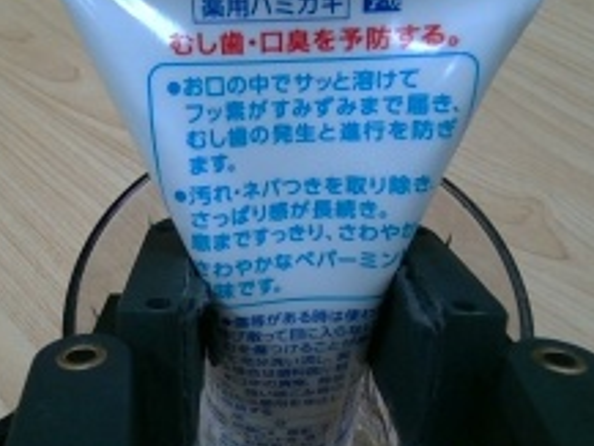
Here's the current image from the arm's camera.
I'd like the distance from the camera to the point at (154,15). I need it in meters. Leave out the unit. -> 0.066
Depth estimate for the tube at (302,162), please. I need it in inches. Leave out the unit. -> 3.0
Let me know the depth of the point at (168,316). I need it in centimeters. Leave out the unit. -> 7.2
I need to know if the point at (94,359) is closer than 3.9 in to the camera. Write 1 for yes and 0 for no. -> 1
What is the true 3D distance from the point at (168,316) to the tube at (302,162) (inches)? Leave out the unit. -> 1.0
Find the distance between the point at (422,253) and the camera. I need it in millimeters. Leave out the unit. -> 91
